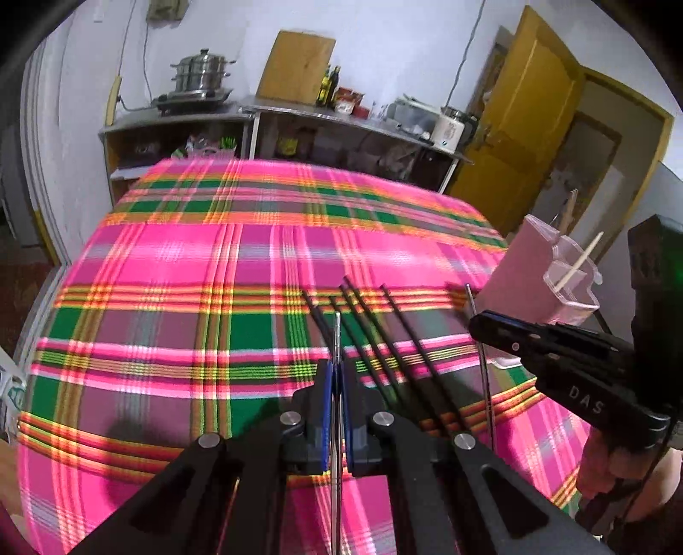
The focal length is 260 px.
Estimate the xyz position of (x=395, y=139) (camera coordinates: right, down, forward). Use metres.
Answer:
(0.339, -0.945, 1.330)

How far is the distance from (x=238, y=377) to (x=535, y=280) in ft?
0.910

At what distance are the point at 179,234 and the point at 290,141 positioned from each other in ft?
4.123

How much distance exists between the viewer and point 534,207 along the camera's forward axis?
2659 millimetres

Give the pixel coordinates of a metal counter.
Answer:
[302, 107]

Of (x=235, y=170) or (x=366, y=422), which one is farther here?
(x=235, y=170)

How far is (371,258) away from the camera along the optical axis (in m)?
0.312

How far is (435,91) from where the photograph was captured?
1.193m

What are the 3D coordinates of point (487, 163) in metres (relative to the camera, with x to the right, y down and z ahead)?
(0.912, -0.831, 1.264)

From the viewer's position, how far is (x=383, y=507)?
0.451 ft

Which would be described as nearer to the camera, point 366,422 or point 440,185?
point 366,422

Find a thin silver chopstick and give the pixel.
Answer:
(337,337)

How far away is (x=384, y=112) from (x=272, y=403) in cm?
164.9

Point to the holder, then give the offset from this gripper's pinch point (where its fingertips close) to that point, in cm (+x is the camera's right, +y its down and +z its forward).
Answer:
[538,278], offset (19.3, -5.5, 6.8)

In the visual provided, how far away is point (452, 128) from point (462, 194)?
510 millimetres

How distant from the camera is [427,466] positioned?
5.8 cm

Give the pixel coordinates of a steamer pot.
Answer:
(201,81)

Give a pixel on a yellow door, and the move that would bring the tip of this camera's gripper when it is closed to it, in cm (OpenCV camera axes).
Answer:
(529, 128), offset (122.6, -112.4, 93.8)

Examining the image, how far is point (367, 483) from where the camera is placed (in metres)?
0.149

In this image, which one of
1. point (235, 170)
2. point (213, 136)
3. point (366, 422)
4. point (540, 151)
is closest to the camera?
point (366, 422)

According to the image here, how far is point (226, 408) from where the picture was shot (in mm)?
160

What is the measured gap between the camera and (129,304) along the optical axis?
182 millimetres
